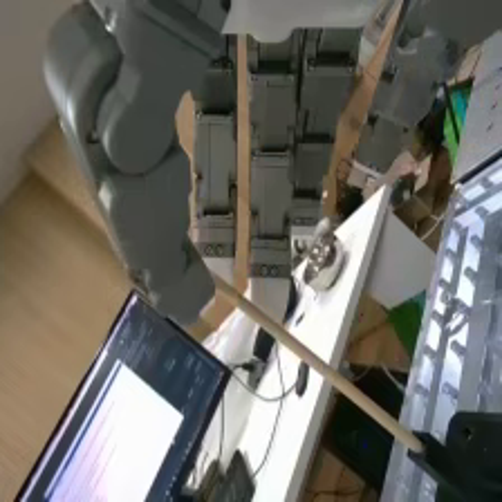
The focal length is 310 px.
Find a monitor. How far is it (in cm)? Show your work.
Pixel: (135, 426)
Edge pixels: (75, 396), (194, 463)
Apparent span = √((194 − 75)² + (463 − 396)²) = 137 px
Real span ≈ 33.1 cm
Distance = focal length × real span / apparent span = 310 × 33.1 / 137 = 74.9 cm
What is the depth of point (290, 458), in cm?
49.9
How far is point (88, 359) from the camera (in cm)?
231.9
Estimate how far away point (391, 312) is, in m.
1.121
